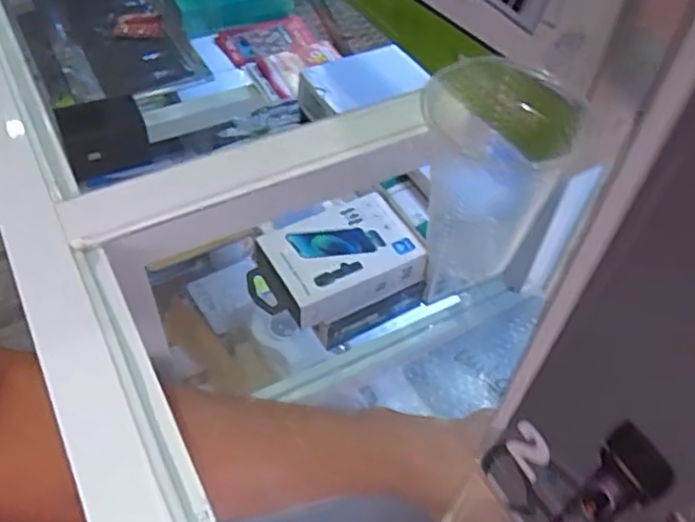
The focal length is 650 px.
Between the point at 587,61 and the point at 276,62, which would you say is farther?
the point at 276,62

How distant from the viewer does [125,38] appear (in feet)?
2.554

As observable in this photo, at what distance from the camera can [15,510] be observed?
33.0cm

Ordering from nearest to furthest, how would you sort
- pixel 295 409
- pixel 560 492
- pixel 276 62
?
pixel 560 492, pixel 295 409, pixel 276 62

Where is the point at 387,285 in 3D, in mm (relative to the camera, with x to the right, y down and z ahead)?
(33, 20, 536)

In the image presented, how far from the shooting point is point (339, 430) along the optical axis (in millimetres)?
374

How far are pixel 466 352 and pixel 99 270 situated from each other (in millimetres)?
336

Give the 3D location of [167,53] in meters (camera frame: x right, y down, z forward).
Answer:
(-0.215, -0.248, 0.767)

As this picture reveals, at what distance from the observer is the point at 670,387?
14.4 cm

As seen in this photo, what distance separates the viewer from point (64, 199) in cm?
30.1

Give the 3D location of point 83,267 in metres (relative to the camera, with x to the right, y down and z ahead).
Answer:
(-0.116, 0.003, 0.283)

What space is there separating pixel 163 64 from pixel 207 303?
291mm

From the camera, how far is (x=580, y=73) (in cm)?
29.2

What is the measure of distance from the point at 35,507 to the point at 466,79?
0.314m

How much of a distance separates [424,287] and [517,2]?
0.302 meters

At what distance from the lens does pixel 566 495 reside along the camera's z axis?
190 mm

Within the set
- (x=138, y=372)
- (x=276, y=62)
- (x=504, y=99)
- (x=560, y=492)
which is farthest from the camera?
(x=276, y=62)

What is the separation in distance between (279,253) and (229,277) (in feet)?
1.145

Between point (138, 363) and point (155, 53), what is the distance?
60.0cm

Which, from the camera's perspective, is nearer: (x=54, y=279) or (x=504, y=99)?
(x=54, y=279)

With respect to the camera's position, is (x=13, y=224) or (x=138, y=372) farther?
(x=13, y=224)

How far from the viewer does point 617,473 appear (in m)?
0.165

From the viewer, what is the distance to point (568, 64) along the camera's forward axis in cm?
29.2
